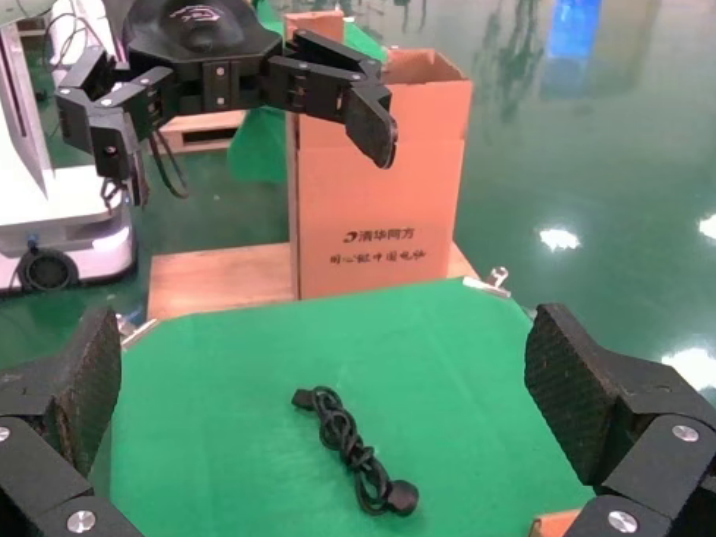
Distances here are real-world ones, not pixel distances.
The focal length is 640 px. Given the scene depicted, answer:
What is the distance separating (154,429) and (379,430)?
0.264 meters

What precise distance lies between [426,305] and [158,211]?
1.811 meters

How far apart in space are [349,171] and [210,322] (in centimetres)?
63.4

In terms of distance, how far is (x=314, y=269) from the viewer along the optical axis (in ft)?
5.153

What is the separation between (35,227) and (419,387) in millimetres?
1556

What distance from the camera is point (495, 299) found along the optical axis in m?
0.970

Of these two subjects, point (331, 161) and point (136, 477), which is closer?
point (136, 477)

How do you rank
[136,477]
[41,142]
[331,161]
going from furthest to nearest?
[41,142] > [331,161] > [136,477]

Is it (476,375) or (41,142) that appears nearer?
(476,375)

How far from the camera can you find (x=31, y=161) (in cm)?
188.2

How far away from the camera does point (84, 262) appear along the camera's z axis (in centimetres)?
204.0

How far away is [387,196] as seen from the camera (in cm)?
147.4

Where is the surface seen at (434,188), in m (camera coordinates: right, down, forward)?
(0.165, -0.180, 1.471)

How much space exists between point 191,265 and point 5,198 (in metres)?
0.622

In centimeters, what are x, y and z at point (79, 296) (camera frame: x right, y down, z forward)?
(-93.2, 9.2, 204.5)

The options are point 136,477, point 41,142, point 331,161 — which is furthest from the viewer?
point 41,142

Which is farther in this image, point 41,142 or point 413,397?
point 41,142

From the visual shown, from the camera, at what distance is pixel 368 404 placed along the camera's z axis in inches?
30.59

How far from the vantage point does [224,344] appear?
862 millimetres

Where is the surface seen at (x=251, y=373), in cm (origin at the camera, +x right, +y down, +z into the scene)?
(-14.0, 13.7, 81.5)

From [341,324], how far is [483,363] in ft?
0.660

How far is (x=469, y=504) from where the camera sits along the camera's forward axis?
2.176 feet

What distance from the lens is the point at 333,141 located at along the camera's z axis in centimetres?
138.9
